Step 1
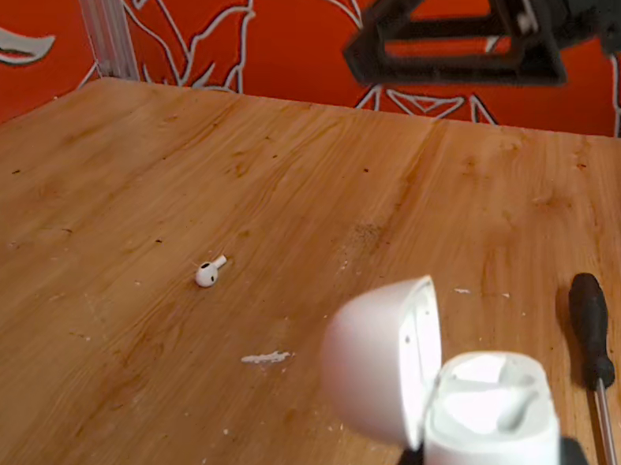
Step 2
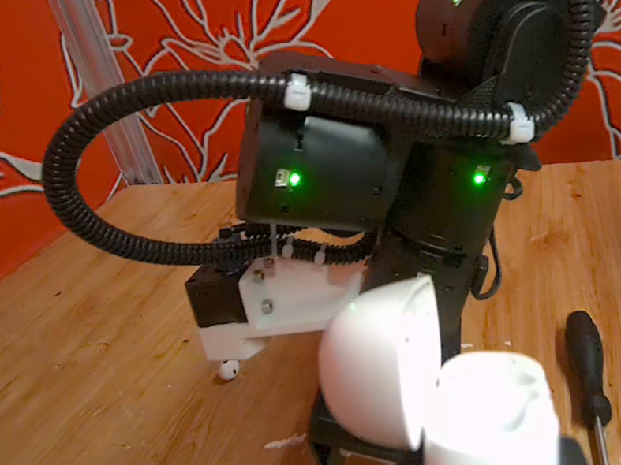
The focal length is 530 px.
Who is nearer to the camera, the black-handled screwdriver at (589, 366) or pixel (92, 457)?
the black-handled screwdriver at (589, 366)
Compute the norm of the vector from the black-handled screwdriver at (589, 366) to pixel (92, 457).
around 34.9 centimeters
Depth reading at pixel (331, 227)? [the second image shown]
around 24.1 centimeters
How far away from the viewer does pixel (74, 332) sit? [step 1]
around 41.9 centimeters
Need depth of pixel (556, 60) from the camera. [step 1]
around 16.3 centimeters
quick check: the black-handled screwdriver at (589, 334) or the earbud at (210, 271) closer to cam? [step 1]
the black-handled screwdriver
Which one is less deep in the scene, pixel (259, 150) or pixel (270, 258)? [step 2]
pixel (259, 150)
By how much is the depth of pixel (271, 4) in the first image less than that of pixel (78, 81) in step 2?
12.0 centimeters
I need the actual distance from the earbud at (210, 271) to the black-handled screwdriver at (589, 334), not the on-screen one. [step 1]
around 27.3 centimeters
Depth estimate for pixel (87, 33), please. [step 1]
around 82.1 centimeters
